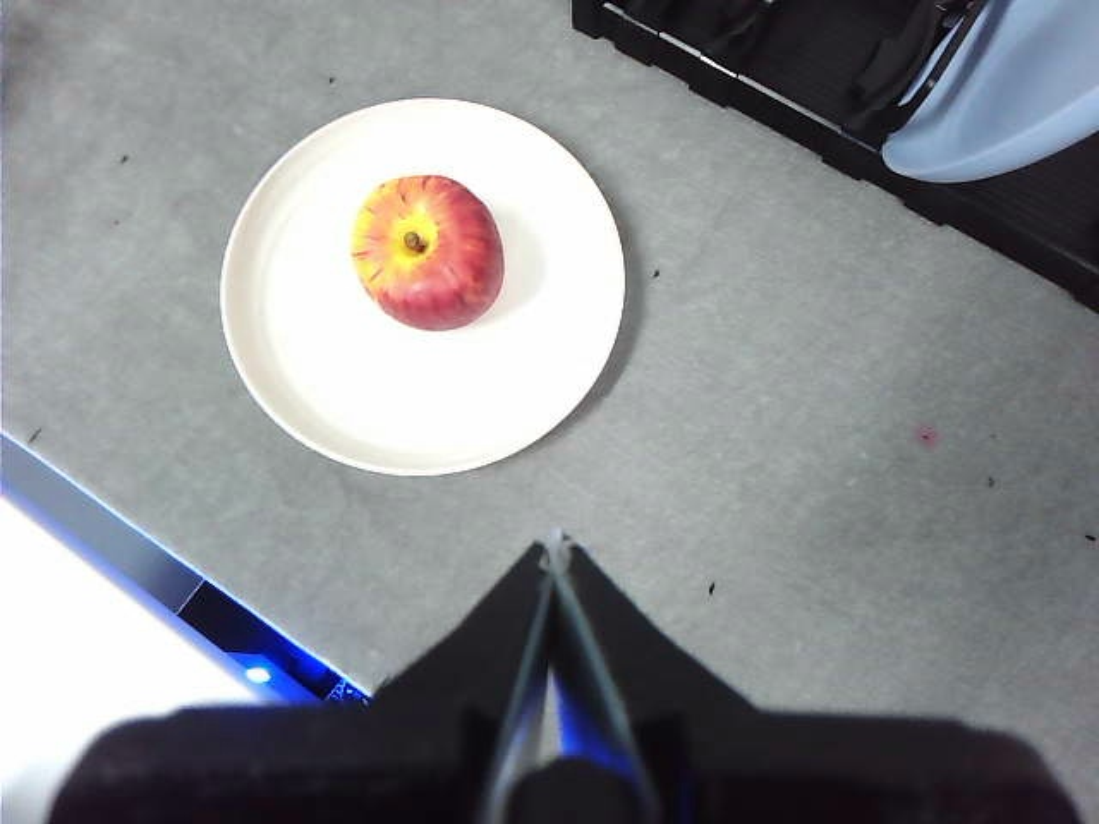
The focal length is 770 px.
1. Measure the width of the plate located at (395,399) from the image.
Approximately 20.1 centimetres.
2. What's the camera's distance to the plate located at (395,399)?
Its depth is about 39.1 centimetres.
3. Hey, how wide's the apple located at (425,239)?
Roughly 6.9 centimetres.
